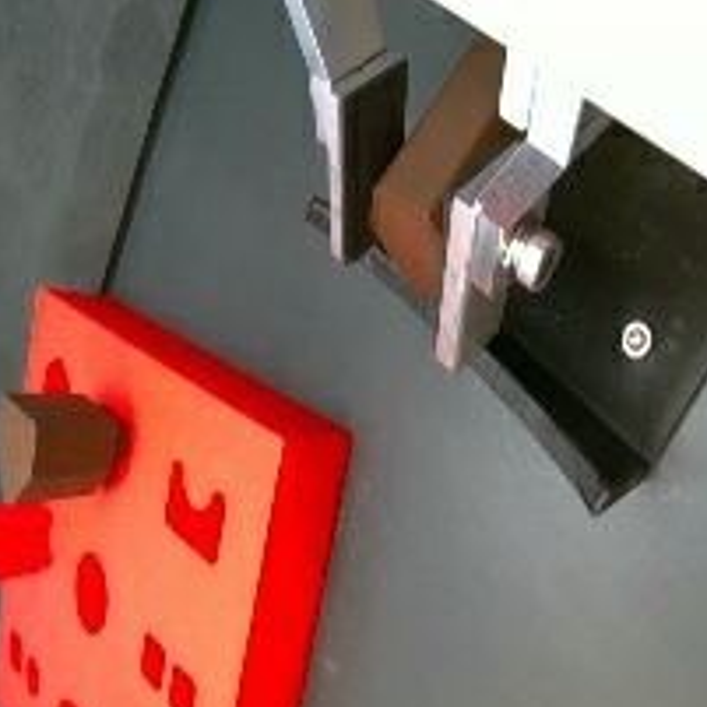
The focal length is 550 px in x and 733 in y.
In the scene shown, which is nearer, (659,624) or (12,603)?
(659,624)

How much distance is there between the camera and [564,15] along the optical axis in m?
0.074

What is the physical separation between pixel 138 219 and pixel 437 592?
27.9cm

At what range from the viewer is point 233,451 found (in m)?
0.249

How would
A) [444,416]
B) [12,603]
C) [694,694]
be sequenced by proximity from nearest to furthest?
[694,694], [444,416], [12,603]

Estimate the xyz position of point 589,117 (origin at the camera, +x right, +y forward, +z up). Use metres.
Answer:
(0.041, 0.096, 0.031)

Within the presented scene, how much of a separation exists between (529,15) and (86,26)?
34.9cm

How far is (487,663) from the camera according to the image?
225mm

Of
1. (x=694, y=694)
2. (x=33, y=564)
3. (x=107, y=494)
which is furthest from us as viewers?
(x=33, y=564)

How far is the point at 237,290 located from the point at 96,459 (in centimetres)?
10.2

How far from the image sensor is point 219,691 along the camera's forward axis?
0.248 meters

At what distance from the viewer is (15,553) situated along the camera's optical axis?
1.083 feet

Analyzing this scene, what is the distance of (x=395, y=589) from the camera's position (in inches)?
9.96

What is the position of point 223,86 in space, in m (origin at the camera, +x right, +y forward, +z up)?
(-0.078, 0.339, 0.120)

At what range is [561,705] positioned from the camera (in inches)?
8.10

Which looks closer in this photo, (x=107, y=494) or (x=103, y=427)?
(x=103, y=427)

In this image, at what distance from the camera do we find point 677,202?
0.609 feet

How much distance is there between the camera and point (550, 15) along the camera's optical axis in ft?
0.248

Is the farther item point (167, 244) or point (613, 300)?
point (167, 244)

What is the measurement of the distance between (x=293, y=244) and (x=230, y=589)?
137mm

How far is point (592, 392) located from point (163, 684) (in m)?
0.229

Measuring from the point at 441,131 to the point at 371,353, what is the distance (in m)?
0.130

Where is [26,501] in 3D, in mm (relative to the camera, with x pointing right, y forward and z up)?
(-160, 271, -54)
